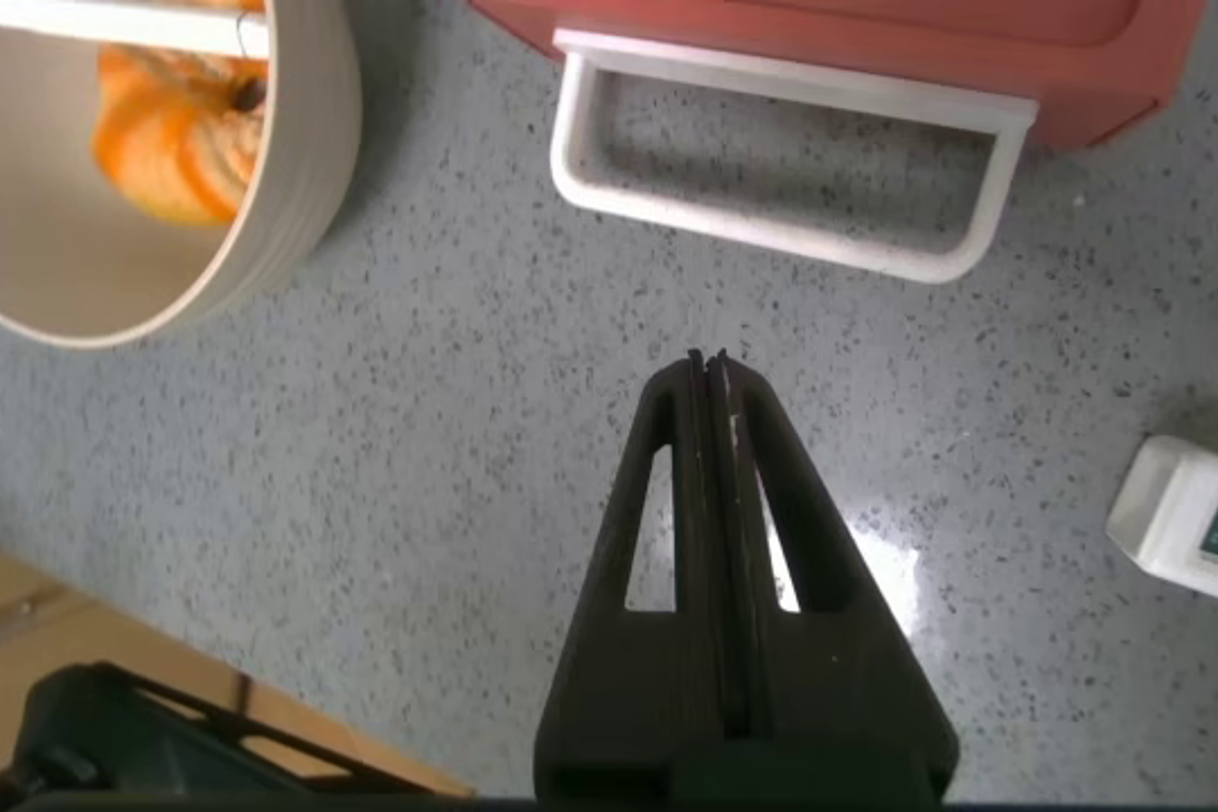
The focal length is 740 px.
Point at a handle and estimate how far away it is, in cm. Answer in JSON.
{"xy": [855, 91], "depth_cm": 21.4}
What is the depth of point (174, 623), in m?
0.413
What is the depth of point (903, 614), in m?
0.289
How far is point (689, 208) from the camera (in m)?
0.246
